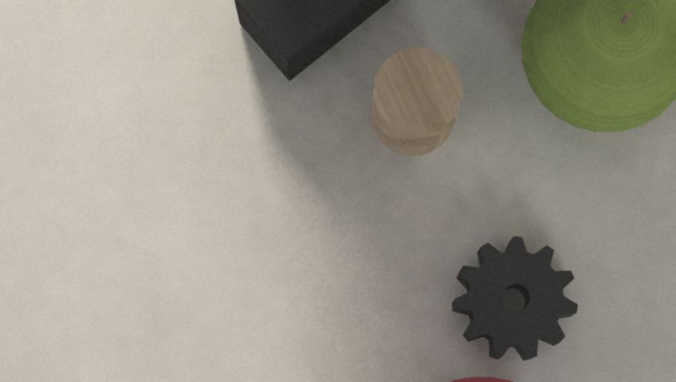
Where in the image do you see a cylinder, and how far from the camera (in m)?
(415, 101), 0.579 m

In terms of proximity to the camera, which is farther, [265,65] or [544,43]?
[265,65]

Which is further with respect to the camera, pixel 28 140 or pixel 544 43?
pixel 28 140

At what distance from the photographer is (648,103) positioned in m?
0.569

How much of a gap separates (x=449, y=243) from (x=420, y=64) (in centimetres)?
8.7

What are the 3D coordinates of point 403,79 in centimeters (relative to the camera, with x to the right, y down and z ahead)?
(2.9, -5.0, 58.1)

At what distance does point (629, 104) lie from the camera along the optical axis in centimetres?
56.7

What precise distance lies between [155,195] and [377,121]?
111 millimetres

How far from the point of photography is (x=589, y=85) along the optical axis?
1.851 ft

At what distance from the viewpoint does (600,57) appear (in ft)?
1.833

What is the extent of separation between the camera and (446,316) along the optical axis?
605 mm

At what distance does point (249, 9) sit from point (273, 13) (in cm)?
1.2

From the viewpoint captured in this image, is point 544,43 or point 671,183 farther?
point 671,183

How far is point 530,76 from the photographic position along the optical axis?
587 millimetres

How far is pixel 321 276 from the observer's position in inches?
23.96

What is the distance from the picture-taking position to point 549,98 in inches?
22.92

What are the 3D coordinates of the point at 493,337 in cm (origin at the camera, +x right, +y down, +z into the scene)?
(6.9, 6.5, 58.6)

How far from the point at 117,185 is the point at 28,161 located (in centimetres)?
4.4
